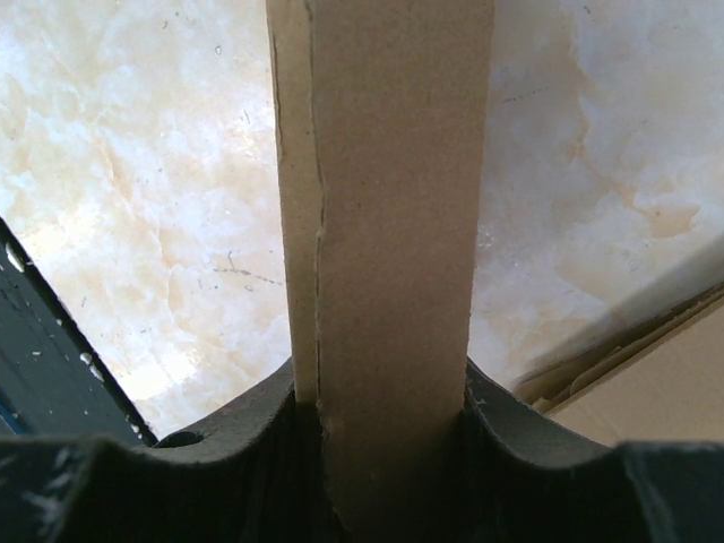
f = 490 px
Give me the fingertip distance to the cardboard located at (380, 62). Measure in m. Distance is 0.095 m.
